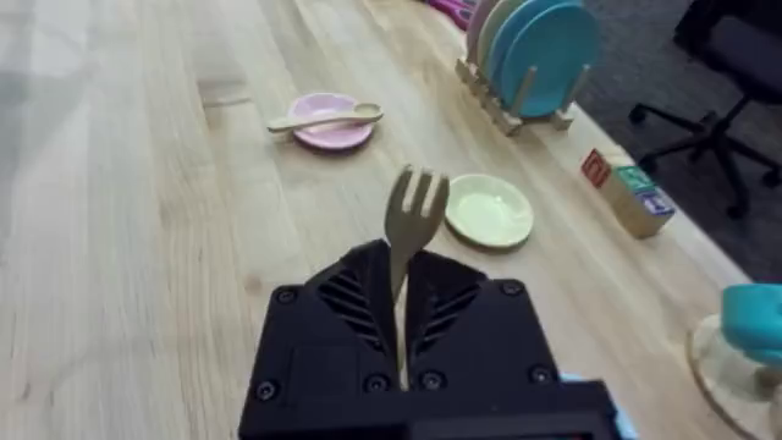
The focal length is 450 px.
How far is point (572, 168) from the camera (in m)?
0.451
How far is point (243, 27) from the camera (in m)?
0.512
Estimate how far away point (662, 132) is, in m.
2.045
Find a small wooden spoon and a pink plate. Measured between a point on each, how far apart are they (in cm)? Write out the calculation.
Small wooden spoon: at (364, 114), depth: about 42.2 cm
Pink plate: at (332, 136), depth: about 41.1 cm
Offset in the image plane: about 3.6 cm
Depth offset = 42.2 - 41.1 = 1.1 cm
Straight-line distance = sqrt(offset in the image plane^2 + depth offset^2) = sqrt(3.6^2 + 1.1^2) = 3.8 cm
